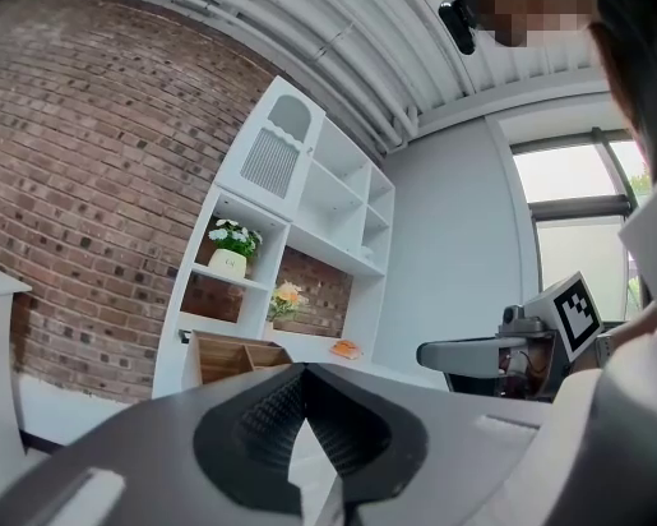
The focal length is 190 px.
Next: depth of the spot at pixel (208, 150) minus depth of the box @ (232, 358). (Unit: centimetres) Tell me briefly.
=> Something like 43.7 cm.
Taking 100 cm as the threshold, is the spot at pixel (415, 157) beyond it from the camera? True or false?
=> true
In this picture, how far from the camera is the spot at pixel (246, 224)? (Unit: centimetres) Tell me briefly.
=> Somewhere near 72.4 cm.
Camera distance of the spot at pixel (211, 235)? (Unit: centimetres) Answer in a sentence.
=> I'd estimate 53.4 cm.
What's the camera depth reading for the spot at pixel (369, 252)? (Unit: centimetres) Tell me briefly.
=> Looks like 115.1 cm.
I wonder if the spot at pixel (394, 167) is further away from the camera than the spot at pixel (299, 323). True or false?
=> true
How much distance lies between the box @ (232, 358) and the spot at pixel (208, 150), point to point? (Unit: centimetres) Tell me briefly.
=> Approximately 94.1 cm.
